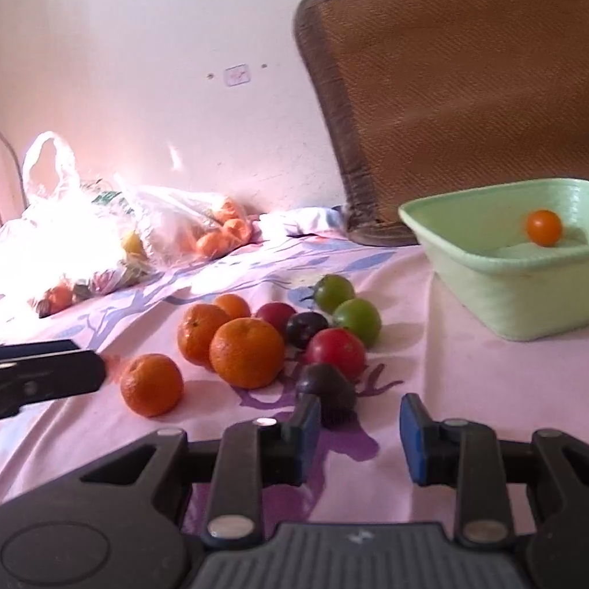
From this view, does the orange near x=247, y=347 appear narrower than 1.8 cm?
1. No 2. Yes
1
Determine if the red tomato near x=337, y=347 sits right or left of the orange near x=247, y=347 in the picture.
1. left 2. right
2
